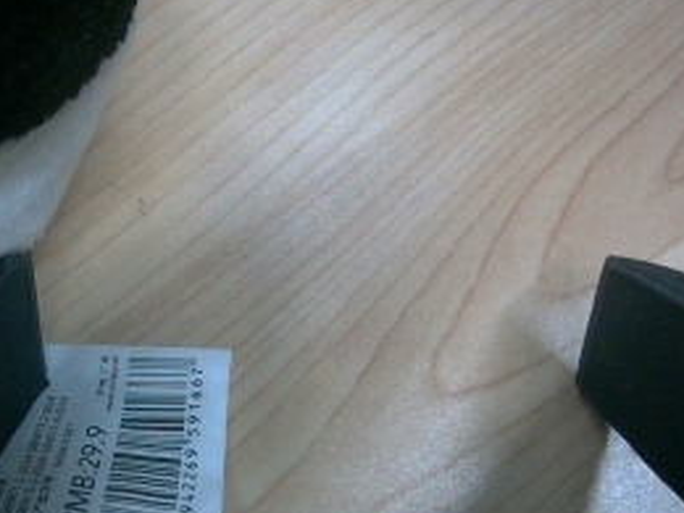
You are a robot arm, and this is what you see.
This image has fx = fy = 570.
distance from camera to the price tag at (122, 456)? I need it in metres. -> 0.078 metres
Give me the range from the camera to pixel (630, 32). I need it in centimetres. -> 14.2 centimetres
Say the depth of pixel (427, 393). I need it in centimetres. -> 9.9 centimetres
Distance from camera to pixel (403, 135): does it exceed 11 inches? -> No
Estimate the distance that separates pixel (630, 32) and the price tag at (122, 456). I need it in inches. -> 5.5 inches
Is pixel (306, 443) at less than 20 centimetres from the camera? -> Yes
